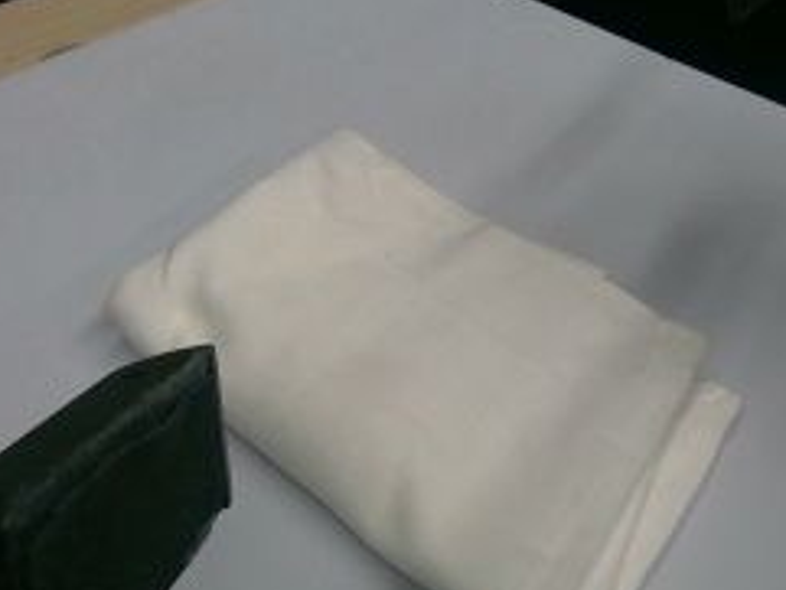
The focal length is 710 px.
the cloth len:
0.202 metres
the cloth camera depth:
0.248 metres
